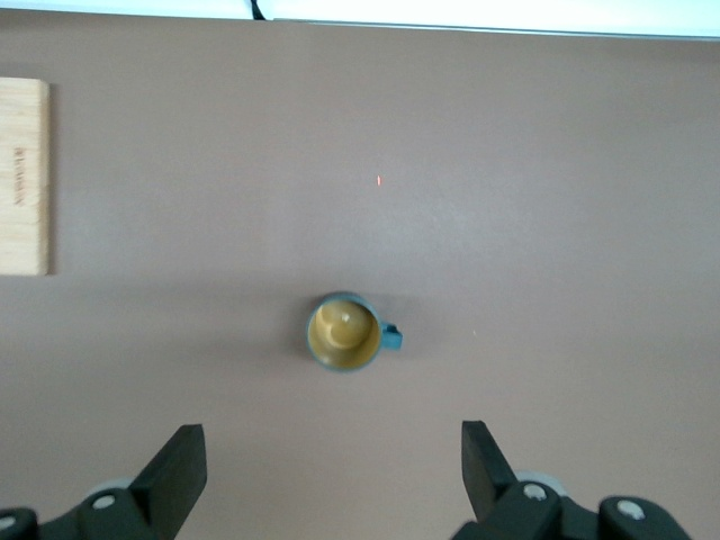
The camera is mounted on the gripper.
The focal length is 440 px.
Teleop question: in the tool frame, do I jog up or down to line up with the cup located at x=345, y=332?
Go down.

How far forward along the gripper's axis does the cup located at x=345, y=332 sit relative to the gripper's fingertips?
I'd say 38.5 centimetres.

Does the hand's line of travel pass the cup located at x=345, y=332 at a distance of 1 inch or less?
nope

